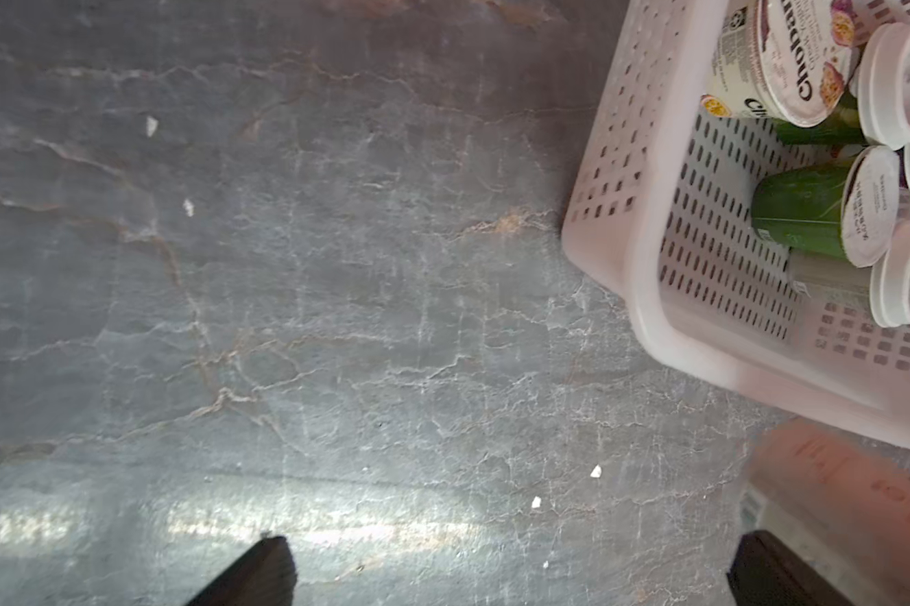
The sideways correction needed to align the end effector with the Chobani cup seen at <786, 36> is 151mm right.
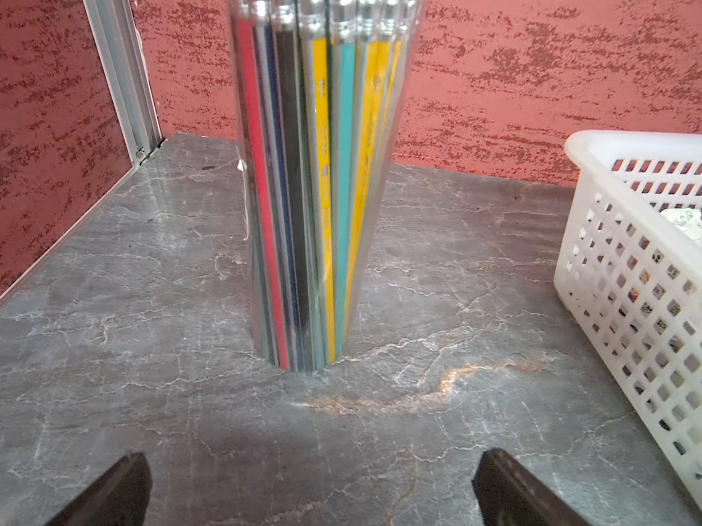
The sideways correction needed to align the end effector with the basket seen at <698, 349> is 185mm right.
